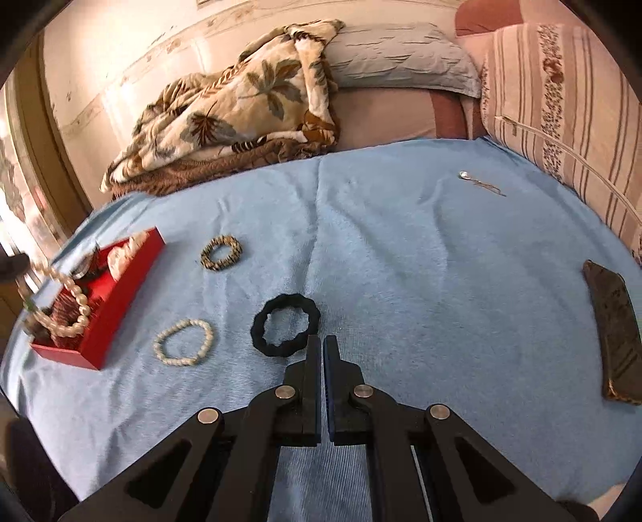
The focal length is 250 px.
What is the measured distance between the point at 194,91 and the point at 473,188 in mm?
778

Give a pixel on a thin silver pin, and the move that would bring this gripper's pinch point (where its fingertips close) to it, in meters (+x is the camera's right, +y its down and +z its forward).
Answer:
[488,186], offset (0.257, -0.173, 0.158)

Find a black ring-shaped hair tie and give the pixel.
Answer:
[285, 330]

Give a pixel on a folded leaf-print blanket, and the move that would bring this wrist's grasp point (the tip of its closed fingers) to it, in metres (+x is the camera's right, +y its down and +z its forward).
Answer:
(240, 108), offset (-0.169, -0.405, 0.301)

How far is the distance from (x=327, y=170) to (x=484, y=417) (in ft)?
1.400

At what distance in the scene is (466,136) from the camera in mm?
481

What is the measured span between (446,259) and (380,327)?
0.313ft

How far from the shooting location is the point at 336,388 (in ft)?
0.271

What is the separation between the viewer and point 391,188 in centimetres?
32.2

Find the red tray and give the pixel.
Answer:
(100,341)

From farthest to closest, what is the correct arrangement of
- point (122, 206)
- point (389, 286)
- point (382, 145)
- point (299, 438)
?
point (122, 206) → point (382, 145) → point (389, 286) → point (299, 438)

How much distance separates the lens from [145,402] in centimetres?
14.9

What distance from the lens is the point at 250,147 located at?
19.82 inches

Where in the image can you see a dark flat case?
(614, 333)

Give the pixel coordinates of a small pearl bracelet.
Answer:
(185, 341)

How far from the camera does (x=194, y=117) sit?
1.443 feet

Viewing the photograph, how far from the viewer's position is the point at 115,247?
1.096ft

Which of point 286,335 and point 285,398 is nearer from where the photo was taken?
point 285,398

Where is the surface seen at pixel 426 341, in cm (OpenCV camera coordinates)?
(7.5, 4.4, 15.4)

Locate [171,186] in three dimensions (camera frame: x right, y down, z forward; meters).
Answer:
(-0.409, -0.254, 0.570)

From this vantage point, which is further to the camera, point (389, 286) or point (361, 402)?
point (389, 286)

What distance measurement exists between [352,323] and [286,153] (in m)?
0.475

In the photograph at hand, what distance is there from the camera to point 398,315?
0.575 ft
